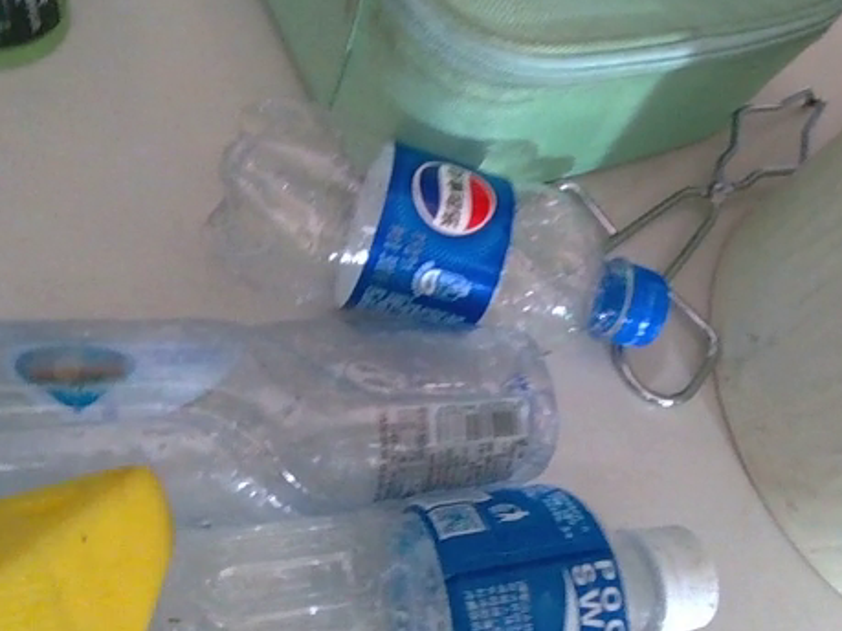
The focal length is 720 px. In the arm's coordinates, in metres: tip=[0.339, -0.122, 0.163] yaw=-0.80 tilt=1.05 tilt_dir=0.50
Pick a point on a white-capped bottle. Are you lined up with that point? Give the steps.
White-capped bottle: pixel (477, 593)
Going straight down, the gripper lands at: (357, 573)
Gap right in the picture: about 0.027 m
Gap up in the picture: about -0.004 m
Picture right, in the arm's axes = (cos(yaw), sin(yaw)) = (cos(-0.80), sin(-0.80)) = (0.697, -0.717)
Picture up, in the arm's axes = (-sin(yaw), cos(yaw)) = (0.717, 0.697)
Move = gap right * picture right + gap up * picture up = 0.027 * (0.697, -0.717) + (-0.004) * (0.717, 0.697) = (0.016, -0.022) m
Target = tip + move = (0.339, -0.122) + (0.016, -0.022) = (0.355, -0.144) m
Length of the move = sqrt(0.016^2 + (-0.022)^2) = 0.027 m
Lined up (within 0.02 m)? 0.027 >= 0.02, so no
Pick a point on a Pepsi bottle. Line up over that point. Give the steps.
Pepsi bottle: pixel (450, 244)
Going straight down, the gripper lands at: (357, 573)
Gap right in the picture: about 0.018 m
Gap up in the picture: about 0.090 m
Picture right, in the arm's axes = (cos(yaw), sin(yaw)) = (cos(-0.80), sin(-0.80)) = (0.697, -0.717)
Picture up, in the arm's axes = (-sin(yaw), cos(yaw)) = (0.717, 0.697)
Move = gap right * picture right + gap up * picture up = 0.018 * (0.697, -0.717) + 0.090 * (0.717, 0.697) = (0.077, 0.050) m
Target = tip + move = (0.339, -0.122) + (0.077, 0.050) = (0.416, -0.072) m
Length of the move = sqrt(0.077^2 + 0.050^2) = 0.092 m
Lined up before moving (within 0.02 m)? 0.092 >= 0.02, so no
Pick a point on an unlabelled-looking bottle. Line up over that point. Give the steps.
Unlabelled-looking bottle: pixel (239, 419)
Going straight down, the gripper lands at: (357, 573)
Gap right in the picture: about -0.032 m
Gap up in the picture: about 0.033 m
Picture right, in the arm's axes = (cos(yaw), sin(yaw)) = (cos(-0.80), sin(-0.80)) = (0.697, -0.717)
Picture up, in the arm's axes = (-sin(yaw), cos(yaw)) = (0.717, 0.697)
Move = gap right * picture right + gap up * picture up = -0.032 * (0.697, -0.717) + 0.033 * (0.717, 0.697) = (0.001, 0.046) m
Target = tip + move = (0.339, -0.122) + (0.001, 0.046) = (0.340, -0.076) m
Length of the move = sqrt(0.001^2 + 0.046^2) = 0.046 m
Lined up before moving (within 0.02 m)? 0.046 >= 0.02, so no
